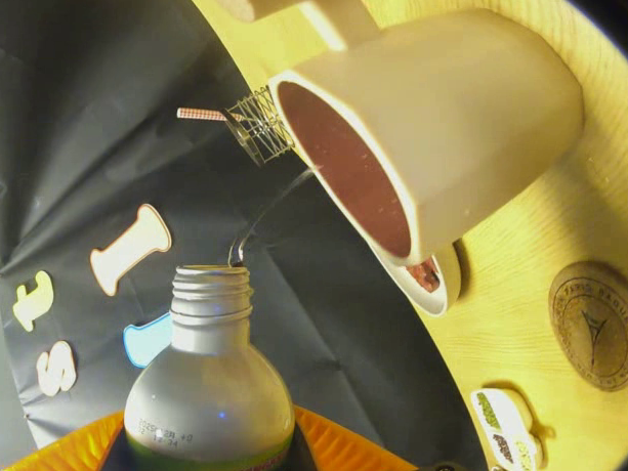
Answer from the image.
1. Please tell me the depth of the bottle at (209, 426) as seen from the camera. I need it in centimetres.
The camera is 8.2 centimetres from the bottle at (209, 426).
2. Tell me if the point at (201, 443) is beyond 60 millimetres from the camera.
Yes
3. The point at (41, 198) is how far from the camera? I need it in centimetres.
81.2 centimetres.
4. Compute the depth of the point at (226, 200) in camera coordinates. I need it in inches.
29.0 inches from the camera.
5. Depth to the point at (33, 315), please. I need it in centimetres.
I'd estimate 82.0 centimetres.
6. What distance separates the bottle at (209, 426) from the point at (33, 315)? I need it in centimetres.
Best guess: 120.0 centimetres.
